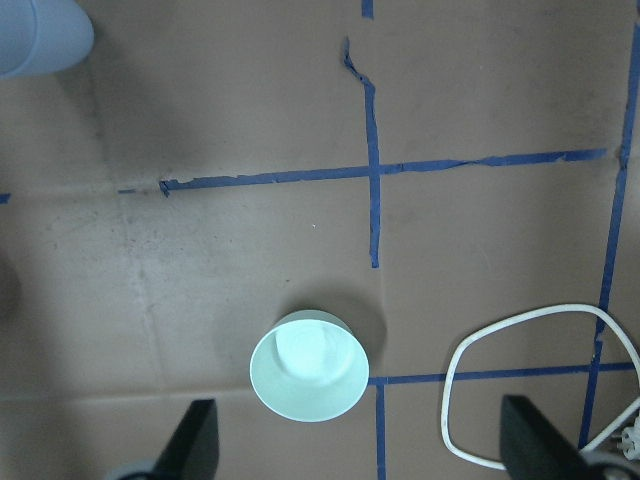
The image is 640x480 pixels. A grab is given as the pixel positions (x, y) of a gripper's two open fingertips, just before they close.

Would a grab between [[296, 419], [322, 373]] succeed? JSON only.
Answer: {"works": true}

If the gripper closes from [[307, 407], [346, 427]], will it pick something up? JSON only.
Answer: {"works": false, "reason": "finger_hits_object"}

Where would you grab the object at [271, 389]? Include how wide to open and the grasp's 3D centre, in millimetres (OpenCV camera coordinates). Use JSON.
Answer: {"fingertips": [[244, 352], [278, 354]], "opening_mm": 36, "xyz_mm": [-68, 122, 485]}

